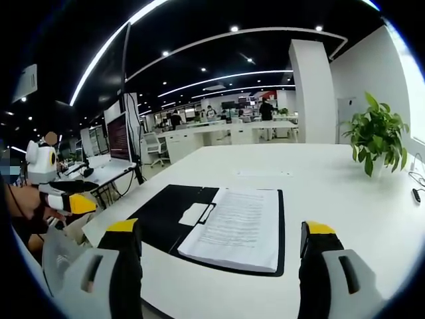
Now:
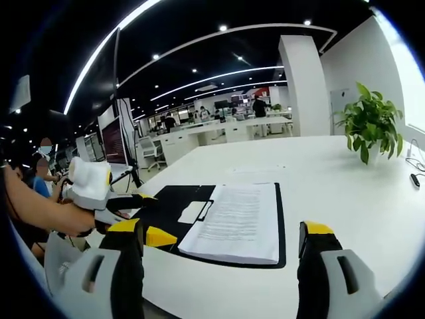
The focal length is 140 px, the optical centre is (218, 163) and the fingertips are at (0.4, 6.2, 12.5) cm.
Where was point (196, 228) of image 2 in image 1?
[197, 231]
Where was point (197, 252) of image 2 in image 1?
[197, 255]
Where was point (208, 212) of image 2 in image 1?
[210, 216]
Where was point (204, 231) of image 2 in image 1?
[205, 235]
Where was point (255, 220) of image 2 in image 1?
[257, 226]
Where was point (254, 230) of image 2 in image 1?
[254, 237]
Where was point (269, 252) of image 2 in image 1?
[268, 260]
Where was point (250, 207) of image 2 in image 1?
[252, 213]
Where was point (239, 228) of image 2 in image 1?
[240, 233]
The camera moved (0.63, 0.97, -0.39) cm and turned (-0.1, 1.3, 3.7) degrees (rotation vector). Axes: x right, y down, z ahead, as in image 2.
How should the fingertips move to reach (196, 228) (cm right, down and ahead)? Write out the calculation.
Match in image 1: (197, 231)
Lens distortion: small
With the camera's turn undone = (197, 231) rotated by (0.1, -1.3, -3.7) degrees = (198, 232)
Shift in y = 232 − 228 = 4 px, too small to triangulate
Depth by eye ≈ 32.6 cm
Right of the camera ≈ -5.4 cm
Down from the camera ≈ 16.5 cm
Offset = (right, down, depth) − fingertips = (-5.4, 16.5, 32.6) − (0.4, 6.2, 12.5) = (-5.8, 10.3, 20.1) cm
Between the fingers? no
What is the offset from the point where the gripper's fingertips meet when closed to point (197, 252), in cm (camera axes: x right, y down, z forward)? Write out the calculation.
Match in image 1: (197, 255)
Lens distortion: too large to triangulate
Depth by eye ≈ 25.0 cm
Right of the camera ≈ -4.3 cm
Down from the camera ≈ 18.7 cm
Offset = (right, down, depth) − fingertips = (-4.3, 18.7, 25.0) − (0.4, 6.2, 12.5) = (-4.7, 12.5, 12.5) cm
Between the fingers? no
